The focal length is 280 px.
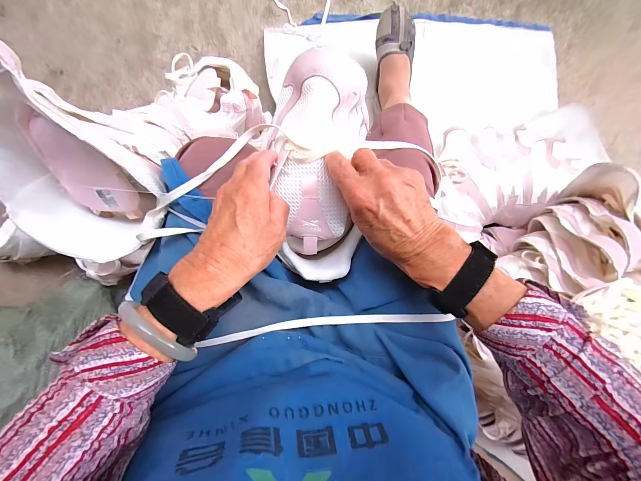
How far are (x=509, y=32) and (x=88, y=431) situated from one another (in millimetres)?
1107

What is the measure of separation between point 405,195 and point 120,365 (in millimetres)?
241

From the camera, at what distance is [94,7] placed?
2.247 feet

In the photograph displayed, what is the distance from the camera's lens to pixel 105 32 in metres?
0.686

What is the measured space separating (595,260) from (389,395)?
487 millimetres

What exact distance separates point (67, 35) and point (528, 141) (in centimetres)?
111.5

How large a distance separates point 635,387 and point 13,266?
101.5cm

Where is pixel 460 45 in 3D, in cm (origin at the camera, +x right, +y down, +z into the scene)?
(37.1, -51.5, 75.0)

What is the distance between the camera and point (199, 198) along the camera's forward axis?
11.38 inches

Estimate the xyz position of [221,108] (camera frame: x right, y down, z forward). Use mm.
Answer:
(-165, -218, 471)

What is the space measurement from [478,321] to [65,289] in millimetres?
758

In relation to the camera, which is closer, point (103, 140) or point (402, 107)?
point (103, 140)

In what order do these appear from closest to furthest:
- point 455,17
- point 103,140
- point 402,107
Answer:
point 103,140 → point 402,107 → point 455,17

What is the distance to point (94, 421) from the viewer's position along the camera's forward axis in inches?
6.93

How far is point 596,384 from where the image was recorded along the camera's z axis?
19.0 centimetres

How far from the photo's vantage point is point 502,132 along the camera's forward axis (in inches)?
26.14

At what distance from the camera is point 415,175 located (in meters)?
0.249

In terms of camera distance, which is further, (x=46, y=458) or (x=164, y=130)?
(x=164, y=130)

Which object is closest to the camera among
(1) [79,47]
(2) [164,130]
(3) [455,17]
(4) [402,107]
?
(2) [164,130]

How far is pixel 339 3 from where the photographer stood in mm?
730

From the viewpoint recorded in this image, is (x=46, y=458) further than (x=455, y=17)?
No

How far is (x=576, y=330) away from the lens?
20.6 centimetres

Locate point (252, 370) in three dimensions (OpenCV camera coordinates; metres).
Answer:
(-0.068, 0.130, 0.286)
